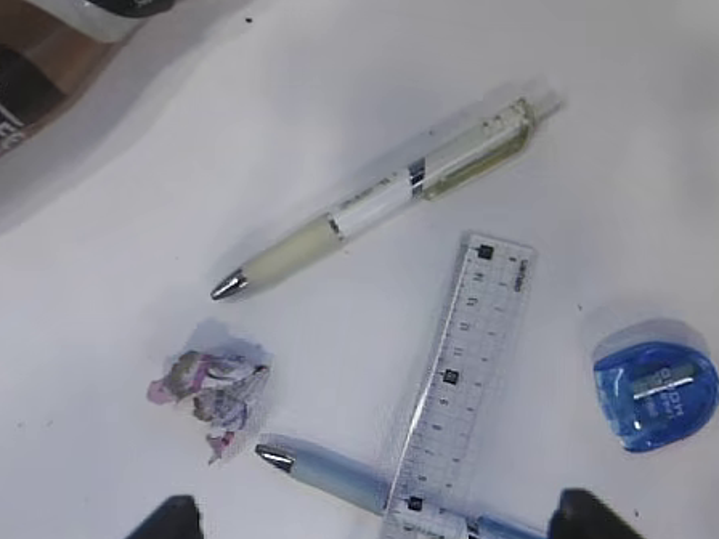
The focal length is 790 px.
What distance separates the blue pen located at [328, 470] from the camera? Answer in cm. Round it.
around 30 cm
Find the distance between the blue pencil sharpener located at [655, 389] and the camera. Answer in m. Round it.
around 0.29 m
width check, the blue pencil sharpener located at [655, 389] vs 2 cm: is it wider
yes
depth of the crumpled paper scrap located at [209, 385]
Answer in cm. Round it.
around 29 cm
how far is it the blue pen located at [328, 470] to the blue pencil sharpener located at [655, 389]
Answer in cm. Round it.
around 12 cm
